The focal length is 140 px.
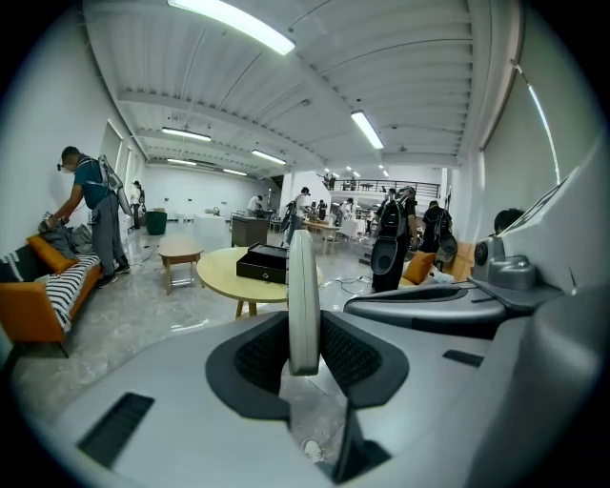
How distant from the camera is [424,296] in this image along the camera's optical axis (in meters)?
0.101

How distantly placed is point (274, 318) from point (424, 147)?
4.583 meters

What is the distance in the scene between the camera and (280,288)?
526 millimetres

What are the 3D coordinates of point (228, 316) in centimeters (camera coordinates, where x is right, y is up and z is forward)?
(-77.3, -76.0, 129.3)

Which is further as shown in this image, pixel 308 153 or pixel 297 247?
pixel 308 153

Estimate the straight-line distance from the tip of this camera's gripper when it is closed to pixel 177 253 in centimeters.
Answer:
200.5

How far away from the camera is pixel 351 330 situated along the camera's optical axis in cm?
7.3

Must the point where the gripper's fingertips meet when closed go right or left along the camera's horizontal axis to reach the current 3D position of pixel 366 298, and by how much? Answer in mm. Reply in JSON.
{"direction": "right", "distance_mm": 42}

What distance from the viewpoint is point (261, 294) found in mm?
460

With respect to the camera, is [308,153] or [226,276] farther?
[308,153]

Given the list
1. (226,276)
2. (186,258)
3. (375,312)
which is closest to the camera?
(375,312)

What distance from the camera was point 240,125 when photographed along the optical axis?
259.2cm

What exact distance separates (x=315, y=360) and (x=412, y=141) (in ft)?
14.239

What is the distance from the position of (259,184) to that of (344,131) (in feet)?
12.885

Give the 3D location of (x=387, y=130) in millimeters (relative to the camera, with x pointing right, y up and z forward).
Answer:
(1831, 2477, 2423)

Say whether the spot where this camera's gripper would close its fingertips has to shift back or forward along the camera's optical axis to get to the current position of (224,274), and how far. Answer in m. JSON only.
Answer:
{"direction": "forward", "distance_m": 0.433}

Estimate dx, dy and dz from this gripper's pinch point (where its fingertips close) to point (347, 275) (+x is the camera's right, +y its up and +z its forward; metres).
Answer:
(0.886, -0.622, 2.741)

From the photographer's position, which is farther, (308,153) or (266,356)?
(308,153)

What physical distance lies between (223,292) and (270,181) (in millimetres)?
5984

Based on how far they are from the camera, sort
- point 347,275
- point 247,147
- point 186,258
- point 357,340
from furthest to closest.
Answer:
point 247,147, point 347,275, point 186,258, point 357,340

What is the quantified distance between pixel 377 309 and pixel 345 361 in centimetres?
4.1

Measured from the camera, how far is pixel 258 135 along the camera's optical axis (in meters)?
3.309

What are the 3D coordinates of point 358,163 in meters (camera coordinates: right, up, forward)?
(1.789, 2.589, 4.184)

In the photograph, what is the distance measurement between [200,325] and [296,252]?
1.577 m

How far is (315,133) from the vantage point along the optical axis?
319.5 cm

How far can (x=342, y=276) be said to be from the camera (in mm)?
2769

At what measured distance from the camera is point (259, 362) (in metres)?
0.069
